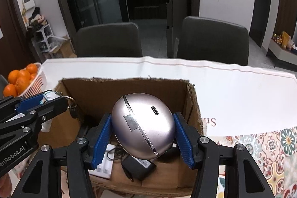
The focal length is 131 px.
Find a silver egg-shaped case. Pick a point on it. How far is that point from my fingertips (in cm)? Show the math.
Where the fingertips would meet: at (143, 117), depth ~ 12.9 cm
Silver egg-shaped case: at (143, 124), depth ~ 9.3 cm
Forward = object depth - fingertip depth = 9.3 - 12.9 = -3.6 cm
Right of the fingertips ~ 0.0 cm
Down from the fingertips ~ -0.5 cm
Total distance = sqrt(forward**2 + right**2 + down**2) = sqrt((-3.6)**2 + 0.0**2 + (-0.5)**2) = 3.6 cm
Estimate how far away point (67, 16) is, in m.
1.284
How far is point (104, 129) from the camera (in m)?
0.091
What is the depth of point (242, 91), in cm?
31.7
